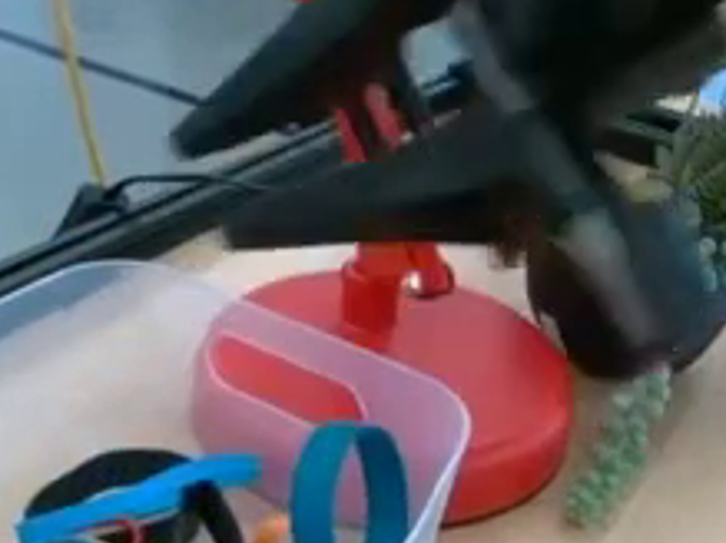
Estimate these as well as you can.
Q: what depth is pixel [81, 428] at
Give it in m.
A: Around 0.401m
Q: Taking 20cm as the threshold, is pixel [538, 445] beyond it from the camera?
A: Yes
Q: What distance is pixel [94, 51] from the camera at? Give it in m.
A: Around 3.512m
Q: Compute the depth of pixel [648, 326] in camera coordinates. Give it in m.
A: Around 0.251m
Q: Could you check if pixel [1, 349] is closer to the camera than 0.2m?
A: No
